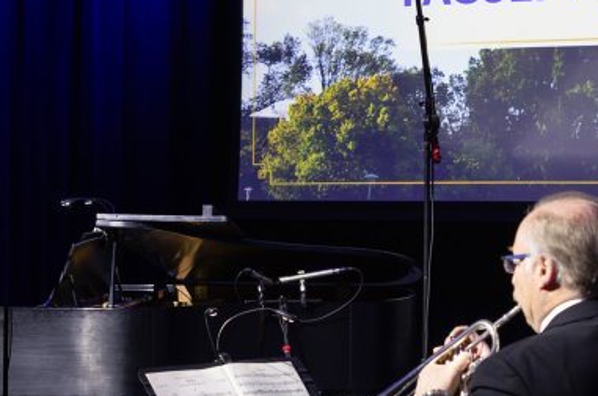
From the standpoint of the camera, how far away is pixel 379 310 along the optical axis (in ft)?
15.7

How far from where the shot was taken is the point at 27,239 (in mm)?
8270

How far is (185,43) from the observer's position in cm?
808

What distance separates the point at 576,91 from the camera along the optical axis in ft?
23.8

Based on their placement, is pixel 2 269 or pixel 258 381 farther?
pixel 2 269

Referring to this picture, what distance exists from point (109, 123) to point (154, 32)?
62 cm

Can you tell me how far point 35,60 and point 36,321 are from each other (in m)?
4.14

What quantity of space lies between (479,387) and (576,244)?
1.12ft

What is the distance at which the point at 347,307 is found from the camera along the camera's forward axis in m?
4.71

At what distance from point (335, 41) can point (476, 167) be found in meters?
1.05

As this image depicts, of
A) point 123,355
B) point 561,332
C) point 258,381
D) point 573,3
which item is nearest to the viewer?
point 561,332

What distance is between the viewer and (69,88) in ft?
27.1

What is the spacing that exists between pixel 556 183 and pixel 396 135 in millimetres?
900

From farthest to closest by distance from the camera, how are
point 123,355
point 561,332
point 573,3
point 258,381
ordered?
point 573,3 > point 123,355 > point 258,381 > point 561,332

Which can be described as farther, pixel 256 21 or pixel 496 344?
pixel 256 21

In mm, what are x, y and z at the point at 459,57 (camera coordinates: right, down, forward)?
(852, -748, 7364)

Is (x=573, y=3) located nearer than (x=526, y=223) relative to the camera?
No

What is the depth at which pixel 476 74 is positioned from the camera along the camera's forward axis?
290 inches

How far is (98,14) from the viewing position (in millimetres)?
8201

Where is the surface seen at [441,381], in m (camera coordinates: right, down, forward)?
(0.29, 0.37, 2.73)

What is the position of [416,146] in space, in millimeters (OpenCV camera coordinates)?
(643, -277, 7502)

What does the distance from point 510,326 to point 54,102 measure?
3093 millimetres

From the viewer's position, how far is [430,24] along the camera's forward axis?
290 inches
